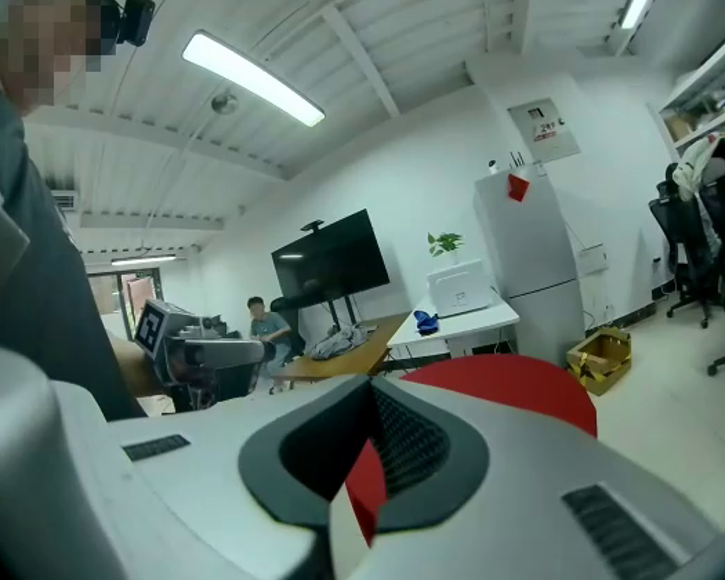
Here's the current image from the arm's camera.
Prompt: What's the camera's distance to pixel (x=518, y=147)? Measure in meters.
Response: 1.191 m

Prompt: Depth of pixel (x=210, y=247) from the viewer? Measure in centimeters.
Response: 368.1 cm

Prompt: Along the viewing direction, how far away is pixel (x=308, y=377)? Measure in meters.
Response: 0.924 m

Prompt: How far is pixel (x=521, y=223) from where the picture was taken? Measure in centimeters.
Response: 106.5 cm

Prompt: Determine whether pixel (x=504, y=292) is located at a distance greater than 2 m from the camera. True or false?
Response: False

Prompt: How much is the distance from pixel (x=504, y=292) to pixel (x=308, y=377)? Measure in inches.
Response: 51.7 in

